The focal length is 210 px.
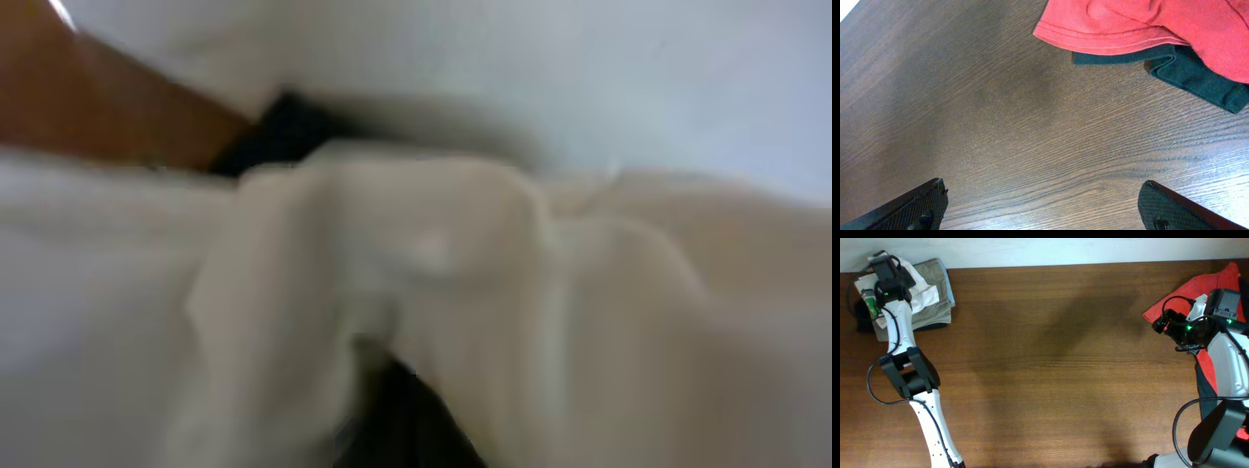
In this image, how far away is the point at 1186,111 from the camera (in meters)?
0.191

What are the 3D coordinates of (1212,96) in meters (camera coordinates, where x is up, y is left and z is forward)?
(0.015, -0.148, 0.179)

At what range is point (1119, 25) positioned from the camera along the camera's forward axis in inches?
8.01

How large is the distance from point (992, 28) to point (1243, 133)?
0.282m

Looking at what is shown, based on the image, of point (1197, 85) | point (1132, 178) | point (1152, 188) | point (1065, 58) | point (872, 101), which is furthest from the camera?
point (872, 101)

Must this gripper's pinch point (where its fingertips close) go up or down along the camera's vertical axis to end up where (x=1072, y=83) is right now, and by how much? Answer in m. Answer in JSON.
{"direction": "up", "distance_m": 0.069}

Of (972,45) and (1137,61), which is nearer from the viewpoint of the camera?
(1137,61)

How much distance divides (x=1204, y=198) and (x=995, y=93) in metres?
0.246

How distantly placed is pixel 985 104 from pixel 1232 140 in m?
0.260

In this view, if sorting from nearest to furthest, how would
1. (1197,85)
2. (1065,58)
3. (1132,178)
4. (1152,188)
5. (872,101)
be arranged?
(1152,188), (1197,85), (1132,178), (1065,58), (872,101)

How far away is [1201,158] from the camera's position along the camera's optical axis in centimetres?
18.7

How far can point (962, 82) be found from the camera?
0.941ft

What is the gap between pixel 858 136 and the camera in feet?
1.264

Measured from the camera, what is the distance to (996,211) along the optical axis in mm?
273

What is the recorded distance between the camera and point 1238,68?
0.159 metres

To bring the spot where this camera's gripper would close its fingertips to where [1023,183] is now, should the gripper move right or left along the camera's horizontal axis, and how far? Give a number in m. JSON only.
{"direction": "left", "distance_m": 0.023}

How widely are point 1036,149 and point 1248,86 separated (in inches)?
8.02

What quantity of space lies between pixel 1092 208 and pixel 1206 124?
13.9 cm

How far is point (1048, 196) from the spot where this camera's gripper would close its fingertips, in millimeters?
163

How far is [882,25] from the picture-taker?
0.347 m

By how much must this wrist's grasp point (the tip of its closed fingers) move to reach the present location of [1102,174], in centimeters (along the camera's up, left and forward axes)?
(-3.0, -6.4, 12.6)

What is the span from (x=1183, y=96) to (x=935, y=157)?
328mm

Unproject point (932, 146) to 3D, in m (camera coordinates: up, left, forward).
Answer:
(-0.048, 0.166, 0.312)

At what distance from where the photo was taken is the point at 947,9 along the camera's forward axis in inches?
11.51

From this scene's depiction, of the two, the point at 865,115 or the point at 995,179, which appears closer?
the point at 995,179

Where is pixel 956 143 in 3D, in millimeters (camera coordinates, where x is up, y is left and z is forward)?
(-42, 123, 295)

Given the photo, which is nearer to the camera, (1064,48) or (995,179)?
(1064,48)
